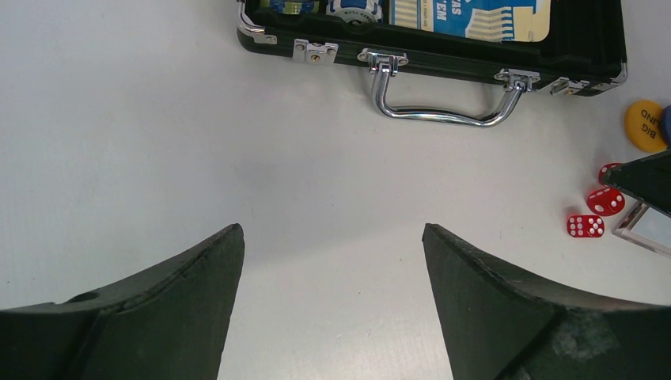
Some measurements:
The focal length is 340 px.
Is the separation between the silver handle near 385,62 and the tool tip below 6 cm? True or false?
false
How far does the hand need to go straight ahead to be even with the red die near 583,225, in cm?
about 6.6 cm
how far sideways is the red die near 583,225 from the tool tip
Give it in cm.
right by 19.6 cm
